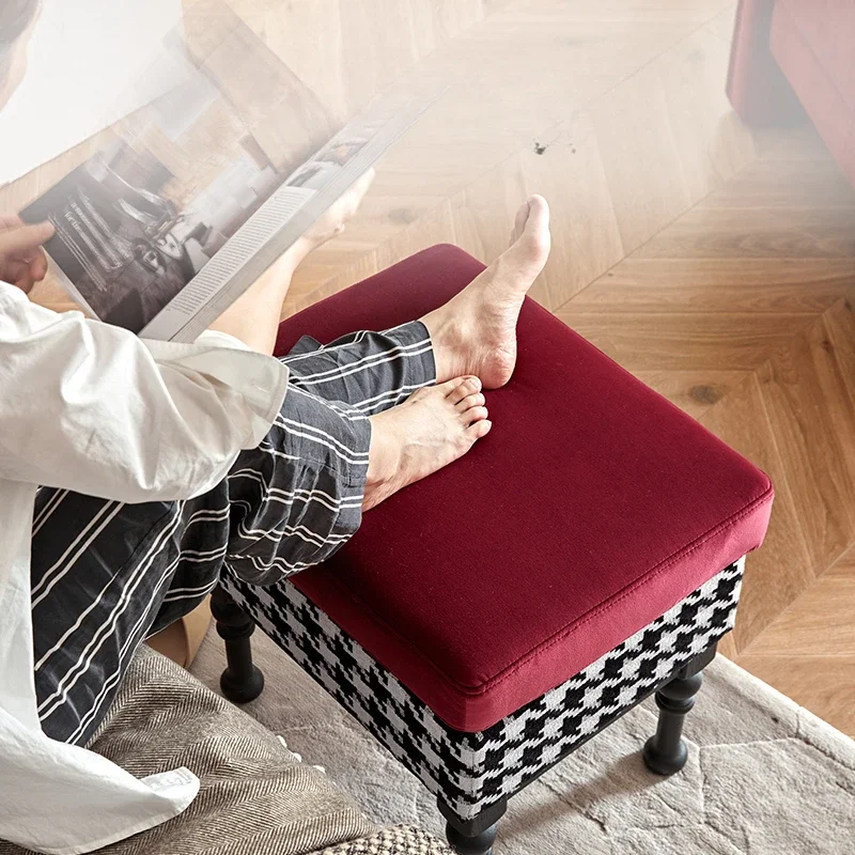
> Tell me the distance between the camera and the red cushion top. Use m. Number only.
1.83
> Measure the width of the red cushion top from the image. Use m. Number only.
0.43
